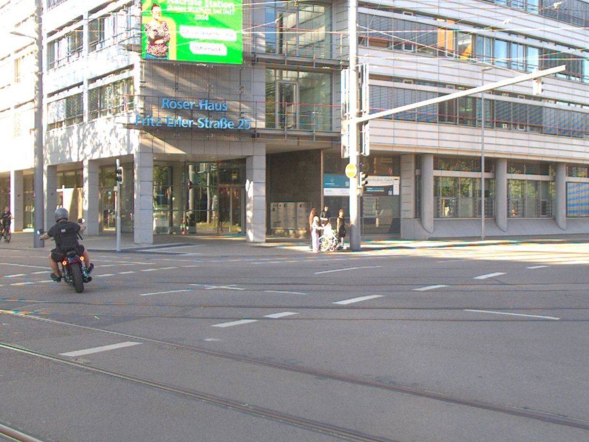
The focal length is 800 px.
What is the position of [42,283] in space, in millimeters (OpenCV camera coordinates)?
(-5112, 1203, 16056)

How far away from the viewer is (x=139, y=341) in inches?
355

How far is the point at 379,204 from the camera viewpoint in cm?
4178

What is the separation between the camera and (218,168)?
4194 centimetres

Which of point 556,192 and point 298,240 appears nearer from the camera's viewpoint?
point 298,240

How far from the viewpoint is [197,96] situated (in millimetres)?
36004

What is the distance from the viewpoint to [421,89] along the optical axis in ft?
133

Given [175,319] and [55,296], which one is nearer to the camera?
[175,319]

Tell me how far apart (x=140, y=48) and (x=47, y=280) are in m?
19.4

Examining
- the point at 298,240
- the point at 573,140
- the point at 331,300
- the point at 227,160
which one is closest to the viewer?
the point at 331,300

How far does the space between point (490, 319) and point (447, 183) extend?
111ft

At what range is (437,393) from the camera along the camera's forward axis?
6.48 meters

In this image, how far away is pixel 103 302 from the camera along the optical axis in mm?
12789

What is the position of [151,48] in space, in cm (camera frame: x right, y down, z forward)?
(-614, -704, 3402)

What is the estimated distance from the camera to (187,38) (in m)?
34.5

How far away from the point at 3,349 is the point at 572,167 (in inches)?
1886

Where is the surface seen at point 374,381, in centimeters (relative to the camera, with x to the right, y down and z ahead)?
(69, 131, 686)

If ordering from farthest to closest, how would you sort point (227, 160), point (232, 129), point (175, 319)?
point (227, 160) > point (232, 129) > point (175, 319)

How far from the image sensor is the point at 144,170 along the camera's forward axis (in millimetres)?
35213

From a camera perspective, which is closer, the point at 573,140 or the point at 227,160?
the point at 227,160

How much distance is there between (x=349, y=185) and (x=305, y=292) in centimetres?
2678

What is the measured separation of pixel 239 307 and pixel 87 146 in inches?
1181

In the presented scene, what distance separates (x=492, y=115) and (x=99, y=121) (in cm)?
2110
